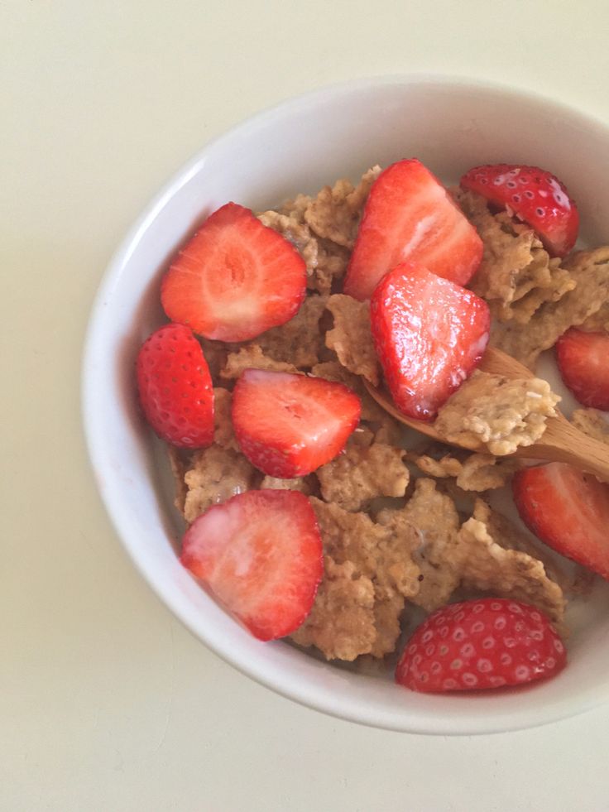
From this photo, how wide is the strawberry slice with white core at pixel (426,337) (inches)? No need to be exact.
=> Best guess: 1 inch.
